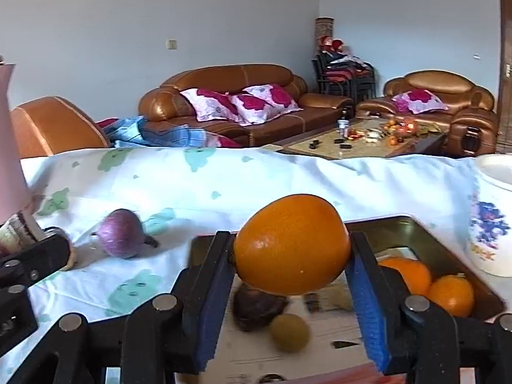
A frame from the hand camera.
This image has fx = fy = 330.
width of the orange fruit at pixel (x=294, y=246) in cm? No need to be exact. Approx. 4 centimetres.
